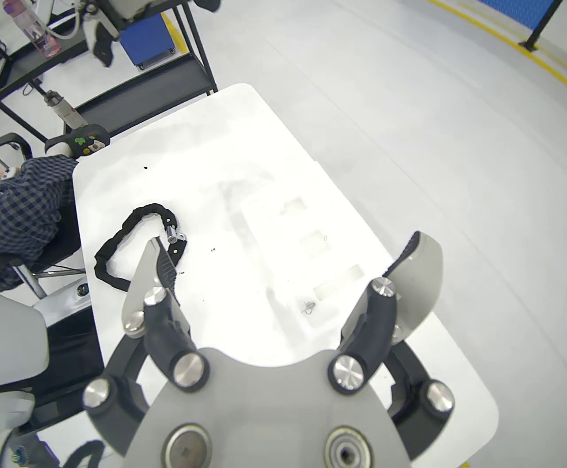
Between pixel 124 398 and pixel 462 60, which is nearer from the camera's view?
pixel 124 398

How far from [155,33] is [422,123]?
6.853 feet

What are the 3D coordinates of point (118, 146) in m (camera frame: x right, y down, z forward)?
(-0.469, -0.231, 0.609)

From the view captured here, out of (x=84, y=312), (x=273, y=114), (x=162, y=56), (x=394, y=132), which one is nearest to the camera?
(x=273, y=114)

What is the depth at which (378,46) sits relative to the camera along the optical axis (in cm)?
157.4

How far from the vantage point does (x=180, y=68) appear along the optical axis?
108.2 centimetres

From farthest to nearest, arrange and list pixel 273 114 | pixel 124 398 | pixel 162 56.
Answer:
1. pixel 162 56
2. pixel 273 114
3. pixel 124 398

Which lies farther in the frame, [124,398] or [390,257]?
[390,257]

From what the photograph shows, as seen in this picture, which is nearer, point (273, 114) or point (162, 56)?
point (273, 114)

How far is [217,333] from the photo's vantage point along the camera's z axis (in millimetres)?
395

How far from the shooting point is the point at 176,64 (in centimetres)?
110.1

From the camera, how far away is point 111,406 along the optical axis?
0.06 m

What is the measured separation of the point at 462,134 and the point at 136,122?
1790 mm

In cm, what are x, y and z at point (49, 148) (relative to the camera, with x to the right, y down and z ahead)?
(-82.9, -27.9, 71.7)

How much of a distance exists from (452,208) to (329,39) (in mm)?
1636

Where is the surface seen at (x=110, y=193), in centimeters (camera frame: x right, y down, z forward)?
(-43.9, -8.1, 54.5)

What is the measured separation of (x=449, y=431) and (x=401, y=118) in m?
1.50

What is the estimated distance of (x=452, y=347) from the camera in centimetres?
34.2

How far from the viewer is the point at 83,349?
2.159ft

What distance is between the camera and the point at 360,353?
0.06m

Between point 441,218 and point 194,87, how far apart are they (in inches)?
54.41

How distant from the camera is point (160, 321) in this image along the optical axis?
75 millimetres

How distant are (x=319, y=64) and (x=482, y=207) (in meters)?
1.46
